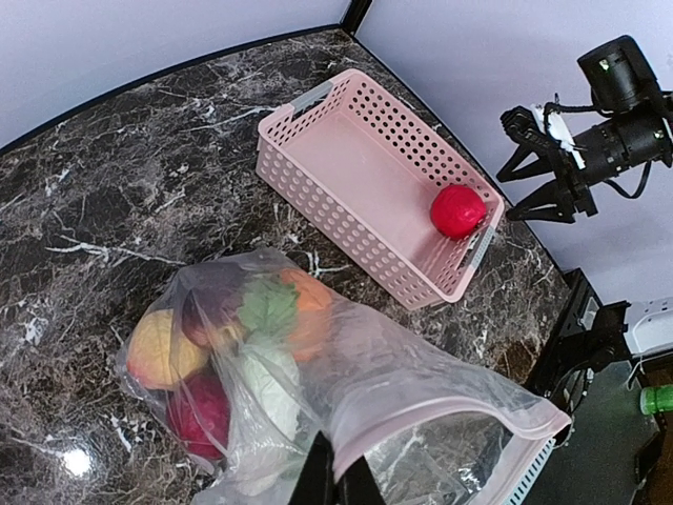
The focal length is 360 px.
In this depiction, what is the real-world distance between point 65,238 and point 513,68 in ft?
2.390

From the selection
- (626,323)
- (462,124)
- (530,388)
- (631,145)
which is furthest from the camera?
(462,124)

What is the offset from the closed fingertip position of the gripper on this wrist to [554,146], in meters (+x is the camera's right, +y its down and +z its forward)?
(0.214, -0.156, 0.194)

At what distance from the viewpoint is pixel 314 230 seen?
445 mm

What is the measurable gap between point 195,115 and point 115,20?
7.10 inches

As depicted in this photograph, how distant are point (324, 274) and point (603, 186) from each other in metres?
0.532

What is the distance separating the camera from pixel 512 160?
0.373 metres

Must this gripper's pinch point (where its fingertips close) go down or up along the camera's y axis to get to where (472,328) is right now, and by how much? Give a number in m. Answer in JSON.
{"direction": "down", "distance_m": 0.051}

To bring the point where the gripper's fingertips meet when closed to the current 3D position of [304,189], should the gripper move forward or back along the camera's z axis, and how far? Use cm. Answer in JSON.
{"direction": "forward", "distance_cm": 30.7}

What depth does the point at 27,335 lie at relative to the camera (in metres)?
0.282

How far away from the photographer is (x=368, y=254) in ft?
1.350

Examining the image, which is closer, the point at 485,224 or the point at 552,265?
the point at 485,224

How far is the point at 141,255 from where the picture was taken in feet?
1.184

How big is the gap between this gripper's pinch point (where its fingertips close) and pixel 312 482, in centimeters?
2.7

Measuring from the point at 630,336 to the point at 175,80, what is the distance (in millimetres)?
747

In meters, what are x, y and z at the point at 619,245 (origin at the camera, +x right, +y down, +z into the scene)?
(0.566, -0.016, 0.540)

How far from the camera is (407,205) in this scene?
0.510 meters

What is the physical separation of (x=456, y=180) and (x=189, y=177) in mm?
368

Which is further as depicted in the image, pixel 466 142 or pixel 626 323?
pixel 466 142

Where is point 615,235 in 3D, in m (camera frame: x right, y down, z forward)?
(0.552, -0.036, 0.537)

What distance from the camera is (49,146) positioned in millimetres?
360

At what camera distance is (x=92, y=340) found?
1.013 feet

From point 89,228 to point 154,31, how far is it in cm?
29.5

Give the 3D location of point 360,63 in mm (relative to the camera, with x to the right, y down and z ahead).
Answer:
(62, -360, 618)

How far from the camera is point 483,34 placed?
0.530 metres

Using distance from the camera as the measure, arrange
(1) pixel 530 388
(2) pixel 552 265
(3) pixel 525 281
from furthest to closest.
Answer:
(2) pixel 552 265 > (3) pixel 525 281 > (1) pixel 530 388

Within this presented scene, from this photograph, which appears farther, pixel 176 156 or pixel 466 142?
pixel 466 142
